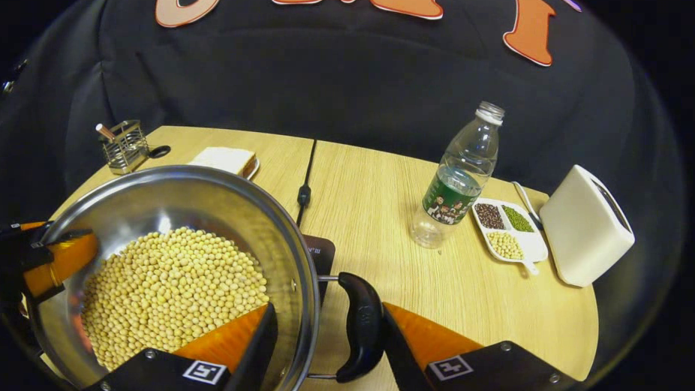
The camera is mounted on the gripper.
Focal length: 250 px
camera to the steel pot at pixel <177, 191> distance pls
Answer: approximately 19.2 centimetres
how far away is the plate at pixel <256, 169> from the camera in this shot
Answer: approximately 38.5 centimetres
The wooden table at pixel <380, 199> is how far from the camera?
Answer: approximately 39.4 centimetres
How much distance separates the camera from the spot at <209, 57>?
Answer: approximately 41.6 centimetres
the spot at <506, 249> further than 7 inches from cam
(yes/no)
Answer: yes
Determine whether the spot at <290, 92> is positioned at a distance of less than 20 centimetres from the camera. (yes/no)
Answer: no
